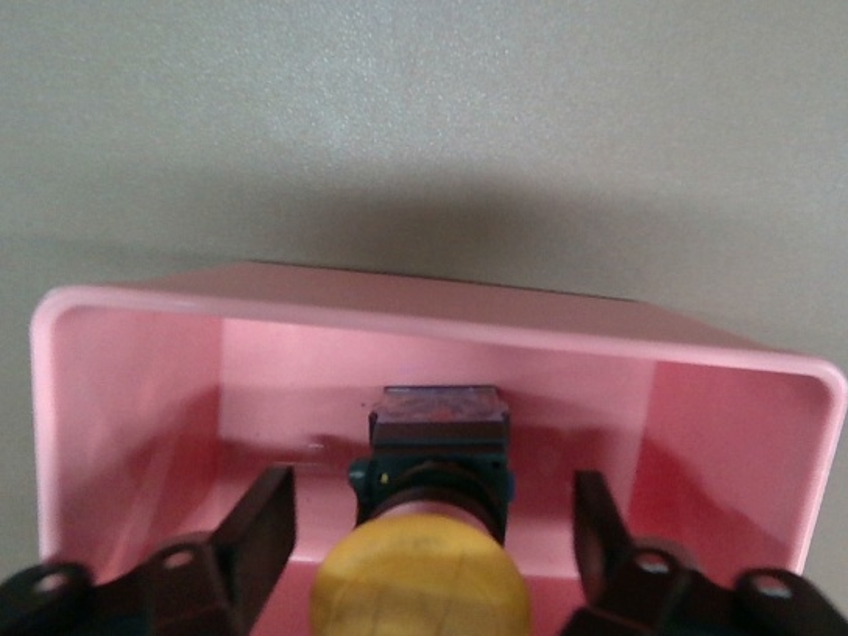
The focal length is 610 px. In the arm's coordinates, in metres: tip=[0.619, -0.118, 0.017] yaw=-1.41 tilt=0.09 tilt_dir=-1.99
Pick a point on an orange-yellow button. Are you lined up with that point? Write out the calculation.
Orange-yellow button: at (421, 588)
Spot straight below the gripper: (436, 459)
Error right in the image ≈ -0.003 m
Error up in the image ≈ 0.017 m (as if seen from straight overhead; perspective puts the point's pixel below the landing spot)
Image right, in the arm's axes = (cos(yaw), sin(yaw)) = (cos(-1.41), sin(-1.41)) = (0.160, -0.987)
Image up, in the arm's axes = (-sin(yaw), cos(yaw)) = (0.987, 0.160)
Move = error right × image right + error up × image up = -0.003 × (0.160, -0.987) + 0.017 × (0.987, 0.160) = (0.016, 0.006) m
New position = tip + move = (0.619, -0.118) + (0.016, 0.006) = (0.635, -0.112) m
Distance to move = √(0.016² + 0.006²) = 0.017 m
Lined up (within 0.02 m)? 0.017 < 0.02, so yes
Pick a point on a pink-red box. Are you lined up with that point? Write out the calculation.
Pink-red box: at (148, 367)
Spot straight below the gripper: (436, 459)
Error right in the image ≈ -0.062 m
Error up in the image ≈ 0.045 m
Image right, in the arm's axes = (cos(yaw), sin(yaw)) = (cos(-1.41), sin(-1.41)) = (0.160, -0.987)
Image up, in the arm's axes = (-sin(yaw), cos(yaw)) = (0.987, 0.160)
Move = error right × image right + error up × image up = -0.062 × (0.160, -0.987) + 0.045 × (0.987, 0.160) = (0.034, 0.068) m
New position = tip + move = (0.619, -0.118) + (0.034, 0.068) = (0.653, -0.050) m
Distance to move = √(0.034² + 0.068²) = 0.076 m
Lined up (within 0.02 m)? 0.076 ≥ 0.02, so no
